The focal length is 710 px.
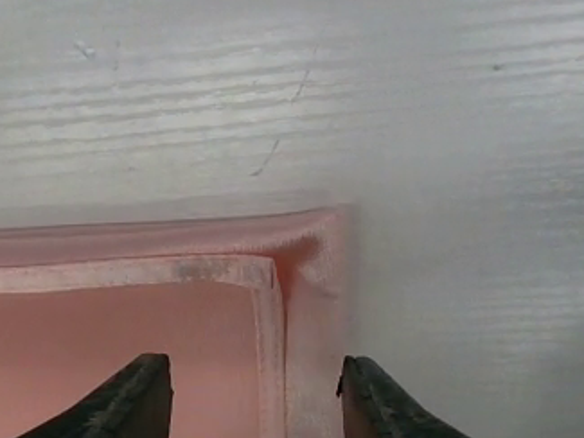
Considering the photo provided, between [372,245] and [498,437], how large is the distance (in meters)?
0.07

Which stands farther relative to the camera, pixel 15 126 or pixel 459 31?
pixel 15 126

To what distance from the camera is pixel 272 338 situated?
204 mm

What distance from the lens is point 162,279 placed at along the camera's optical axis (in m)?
0.20

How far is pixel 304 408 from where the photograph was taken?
206 mm

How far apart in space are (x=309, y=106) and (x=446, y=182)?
0.04m

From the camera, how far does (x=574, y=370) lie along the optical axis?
0.635ft

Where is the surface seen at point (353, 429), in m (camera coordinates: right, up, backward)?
(0.011, -0.039, -0.127)

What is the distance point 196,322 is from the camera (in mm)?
205

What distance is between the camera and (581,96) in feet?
0.60

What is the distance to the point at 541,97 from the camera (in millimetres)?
183

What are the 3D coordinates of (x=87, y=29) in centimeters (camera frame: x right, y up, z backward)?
(-5.6, 5.1, -19.7)

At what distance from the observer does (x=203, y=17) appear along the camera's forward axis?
19.2 cm

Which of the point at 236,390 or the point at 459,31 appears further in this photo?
the point at 236,390

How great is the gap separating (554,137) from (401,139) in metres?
0.04

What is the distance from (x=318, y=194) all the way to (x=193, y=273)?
0.04 m

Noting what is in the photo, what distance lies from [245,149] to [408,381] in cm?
8.1

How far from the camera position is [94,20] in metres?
0.20

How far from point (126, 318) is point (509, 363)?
0.367 feet

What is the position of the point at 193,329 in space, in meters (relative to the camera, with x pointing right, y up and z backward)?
(-0.029, -0.033, -0.205)
